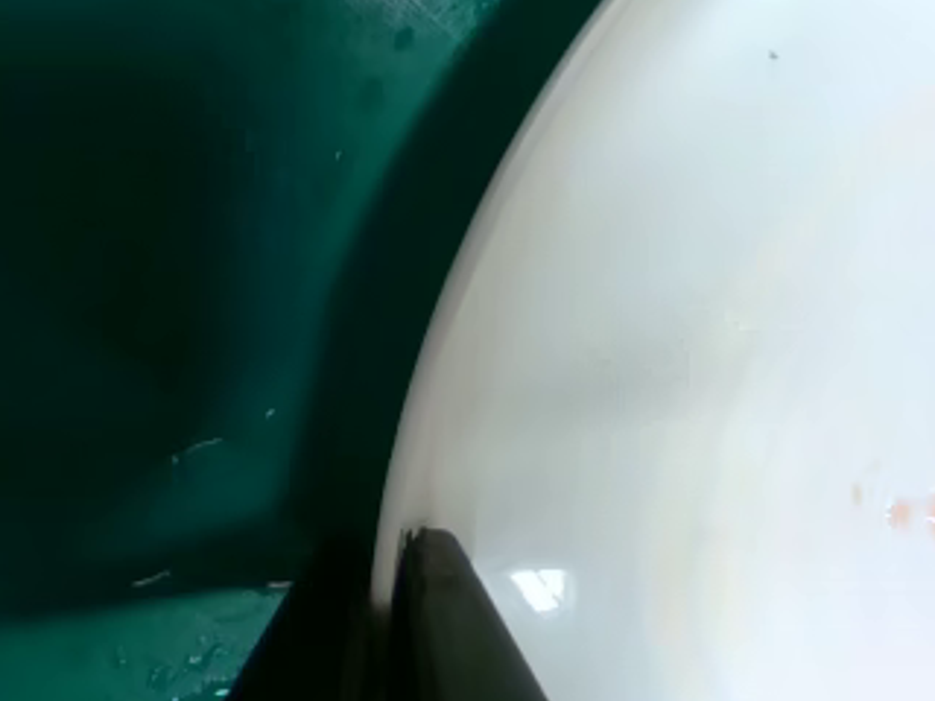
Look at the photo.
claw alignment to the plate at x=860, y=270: 52 mm right, 24 mm up
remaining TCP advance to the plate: 20 mm
